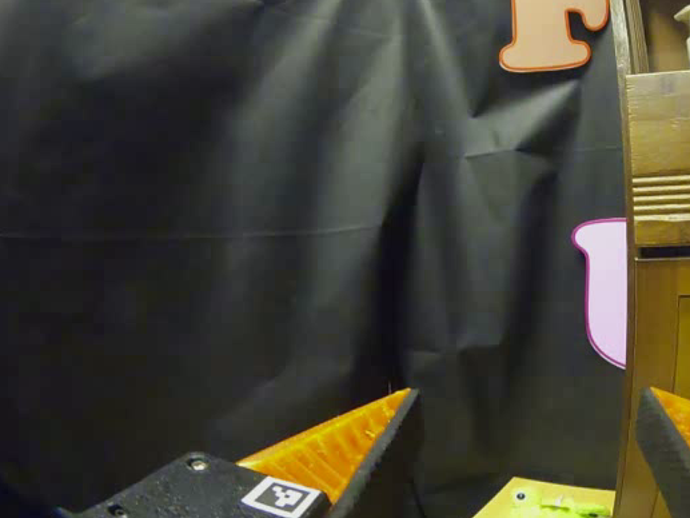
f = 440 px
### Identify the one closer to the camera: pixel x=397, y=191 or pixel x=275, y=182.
Pixel x=275, y=182 sits closer.

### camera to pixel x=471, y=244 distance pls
72.9 cm, roughly.

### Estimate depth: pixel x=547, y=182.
Somewhere near 69.1 cm.

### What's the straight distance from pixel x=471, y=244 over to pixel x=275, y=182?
Somewhere around 37.5 cm.

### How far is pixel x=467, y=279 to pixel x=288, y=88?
Looks like 46.3 cm.

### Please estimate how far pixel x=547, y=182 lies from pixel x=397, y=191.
roughly 28.0 cm

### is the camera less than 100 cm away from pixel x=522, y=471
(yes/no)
Yes

